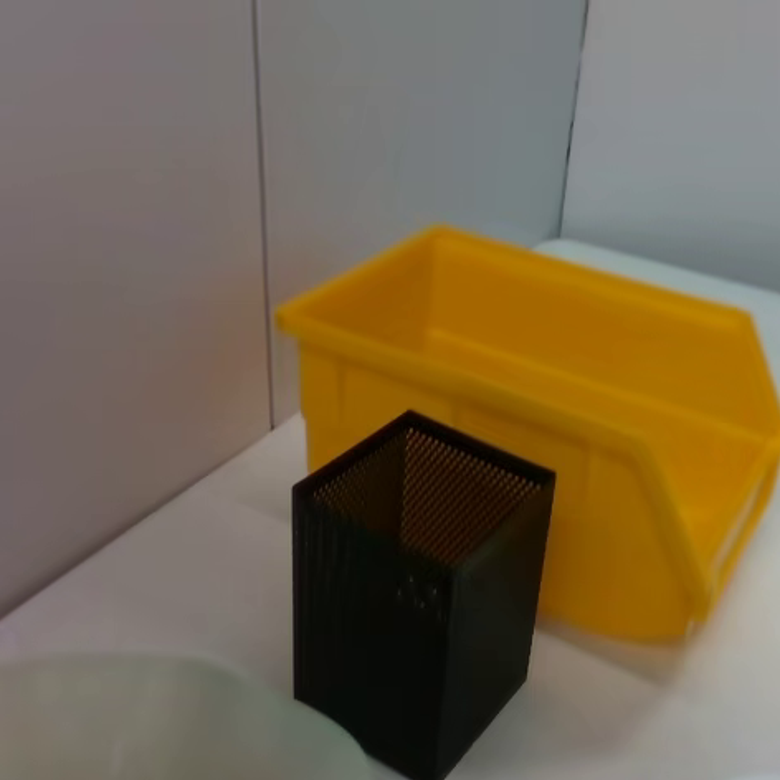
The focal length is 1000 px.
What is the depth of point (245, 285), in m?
0.530
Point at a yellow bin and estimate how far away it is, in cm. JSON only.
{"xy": [542, 412], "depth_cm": 40.6}
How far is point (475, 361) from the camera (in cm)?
56.7
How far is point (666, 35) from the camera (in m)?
0.818
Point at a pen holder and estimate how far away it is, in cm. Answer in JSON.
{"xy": [420, 612], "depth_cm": 34.8}
